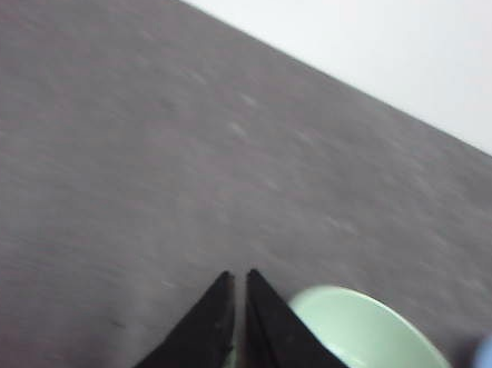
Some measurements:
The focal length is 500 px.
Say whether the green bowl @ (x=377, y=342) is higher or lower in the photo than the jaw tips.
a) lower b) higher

a

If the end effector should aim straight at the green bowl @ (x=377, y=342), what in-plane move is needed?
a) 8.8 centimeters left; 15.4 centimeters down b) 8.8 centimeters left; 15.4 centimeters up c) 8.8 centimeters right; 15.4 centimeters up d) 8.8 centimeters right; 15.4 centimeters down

d

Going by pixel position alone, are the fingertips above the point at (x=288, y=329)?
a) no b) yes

b

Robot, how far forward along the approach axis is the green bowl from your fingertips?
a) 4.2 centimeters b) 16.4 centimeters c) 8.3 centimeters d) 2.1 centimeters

b

